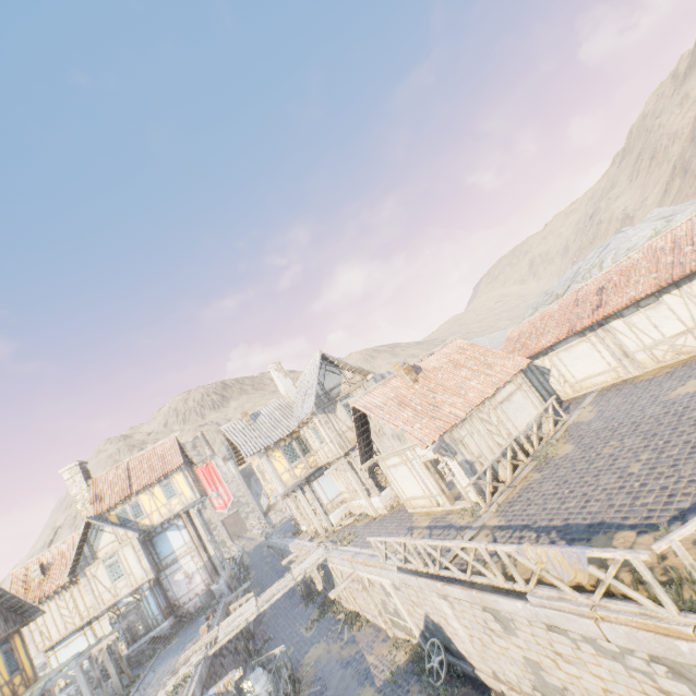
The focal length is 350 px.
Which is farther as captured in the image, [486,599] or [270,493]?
[270,493]

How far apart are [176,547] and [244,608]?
1137cm

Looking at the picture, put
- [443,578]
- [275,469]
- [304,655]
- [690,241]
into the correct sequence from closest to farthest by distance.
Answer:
[443,578] < [690,241] < [304,655] < [275,469]

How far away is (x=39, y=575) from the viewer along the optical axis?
2532cm

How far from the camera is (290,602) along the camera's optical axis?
2579 cm

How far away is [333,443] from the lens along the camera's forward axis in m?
20.5

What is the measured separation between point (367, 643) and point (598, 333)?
17.6 meters

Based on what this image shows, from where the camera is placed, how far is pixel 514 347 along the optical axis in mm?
20561

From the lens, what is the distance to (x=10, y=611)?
61.4 ft

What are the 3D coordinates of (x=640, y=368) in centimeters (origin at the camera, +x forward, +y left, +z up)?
(1529, -1284, -93)

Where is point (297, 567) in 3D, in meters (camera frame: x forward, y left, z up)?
(19.34, 2.81, -12.25)

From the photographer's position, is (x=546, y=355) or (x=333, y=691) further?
(x=546, y=355)

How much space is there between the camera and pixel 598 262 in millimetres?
27936

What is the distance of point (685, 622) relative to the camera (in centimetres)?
499

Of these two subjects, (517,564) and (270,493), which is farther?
(270,493)

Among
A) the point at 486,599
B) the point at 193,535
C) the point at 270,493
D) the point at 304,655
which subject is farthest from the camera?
the point at 193,535

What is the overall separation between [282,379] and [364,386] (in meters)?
7.50

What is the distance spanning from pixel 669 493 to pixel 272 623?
86.4ft

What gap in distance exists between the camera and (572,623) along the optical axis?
646 centimetres

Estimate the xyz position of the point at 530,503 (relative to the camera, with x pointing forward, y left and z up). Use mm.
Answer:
(11001, -5768, -4935)

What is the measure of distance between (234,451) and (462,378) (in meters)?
17.7

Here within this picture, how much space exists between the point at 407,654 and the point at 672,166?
82.7 meters

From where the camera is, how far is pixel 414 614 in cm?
1270
